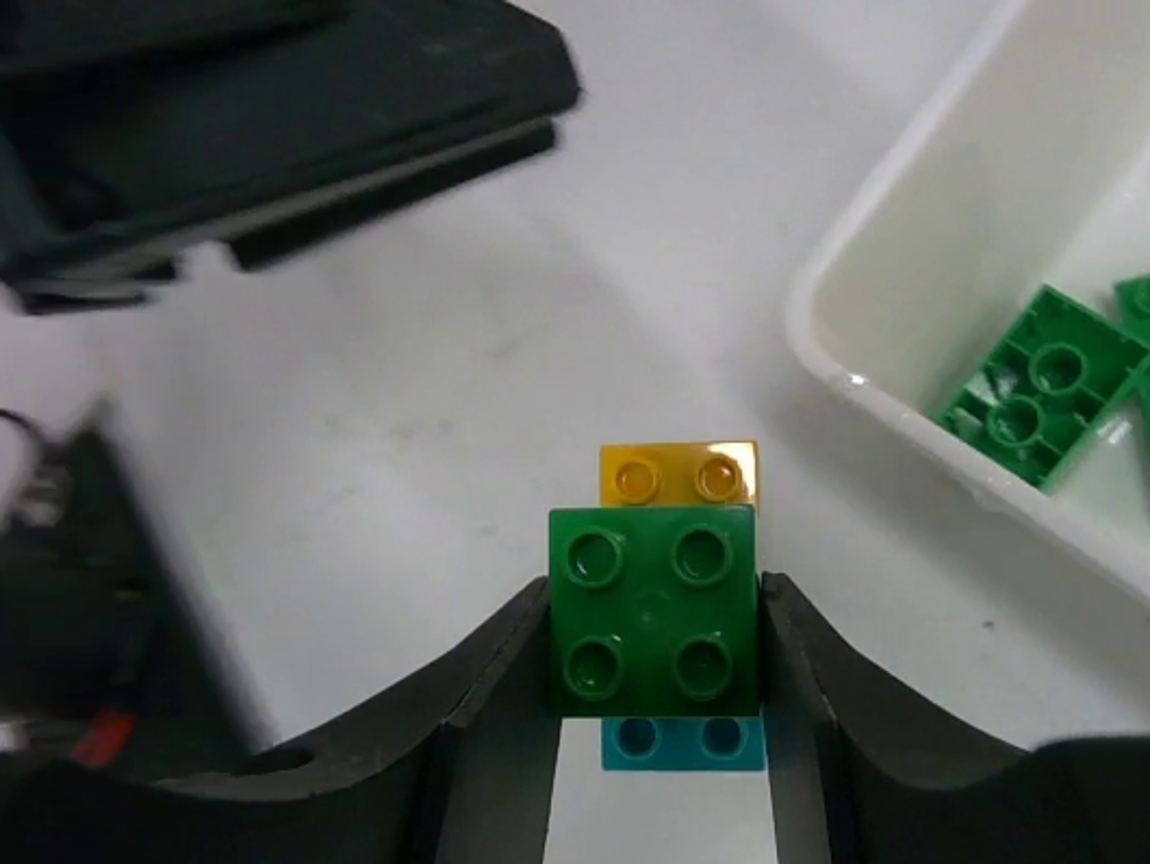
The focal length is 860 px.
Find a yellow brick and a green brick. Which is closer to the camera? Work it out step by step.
Yellow brick: pixel (693, 472), depth ≈ 16.8 cm
Green brick: pixel (654, 585), depth ≈ 13.4 cm
Depths: 13.4 < 16.8
Closer to the camera: green brick
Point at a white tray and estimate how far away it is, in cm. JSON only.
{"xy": [1146, 113], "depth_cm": 22.0}
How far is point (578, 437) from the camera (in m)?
0.29
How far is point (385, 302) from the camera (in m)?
0.33
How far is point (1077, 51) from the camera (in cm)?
17.4
